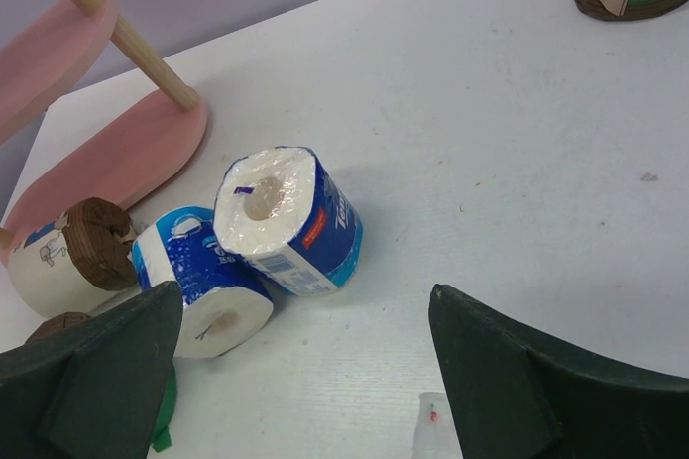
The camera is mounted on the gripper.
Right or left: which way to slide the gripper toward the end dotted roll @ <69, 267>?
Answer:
Left.
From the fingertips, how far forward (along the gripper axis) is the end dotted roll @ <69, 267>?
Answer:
195 mm.
